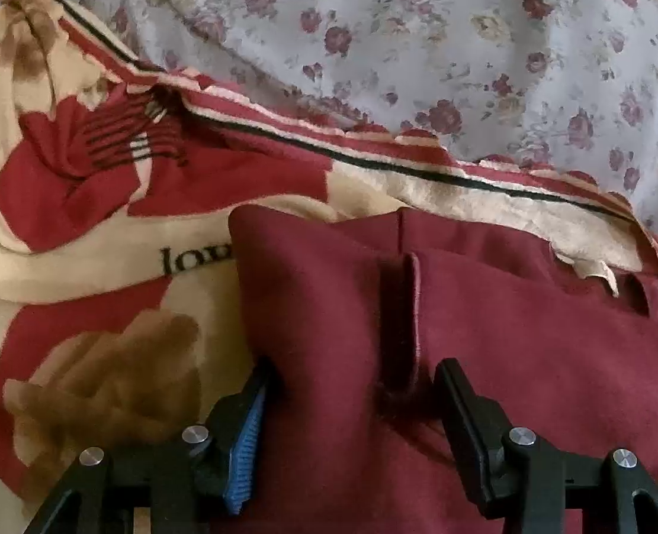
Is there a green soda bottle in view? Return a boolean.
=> false
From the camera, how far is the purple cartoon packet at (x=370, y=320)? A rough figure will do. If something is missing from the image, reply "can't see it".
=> can't see it
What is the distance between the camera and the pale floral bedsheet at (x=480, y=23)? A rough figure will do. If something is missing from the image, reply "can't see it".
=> Looks like 20 cm.
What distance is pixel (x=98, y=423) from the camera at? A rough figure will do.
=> About 11 cm.
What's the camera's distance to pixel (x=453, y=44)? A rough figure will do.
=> About 21 cm.
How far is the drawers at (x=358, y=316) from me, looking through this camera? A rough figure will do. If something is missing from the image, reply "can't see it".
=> can't see it
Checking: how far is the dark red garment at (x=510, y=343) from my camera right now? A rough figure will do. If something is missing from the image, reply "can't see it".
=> That's 14 cm.
